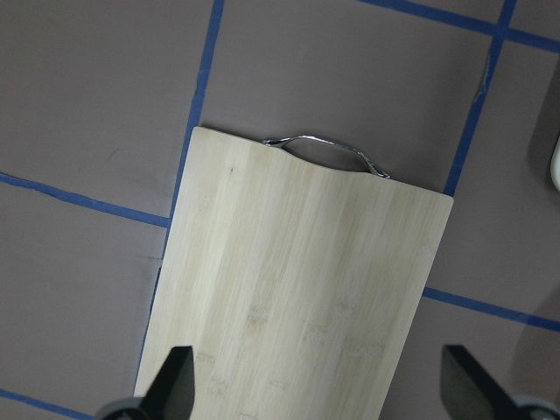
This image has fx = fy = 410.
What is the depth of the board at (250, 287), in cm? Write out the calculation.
True span: about 24.1 cm
Endpoints: (163, 263), (408, 331)
Span in the image = sqrt((408 - 163)^2 + (331 - 263)^2) = 254 px
Distance = focal length * true span / span in the image = 410 * 24.1 / 254 = 38.9 cm
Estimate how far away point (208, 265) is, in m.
0.384
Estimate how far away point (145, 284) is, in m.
0.405
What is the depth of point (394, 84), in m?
0.355
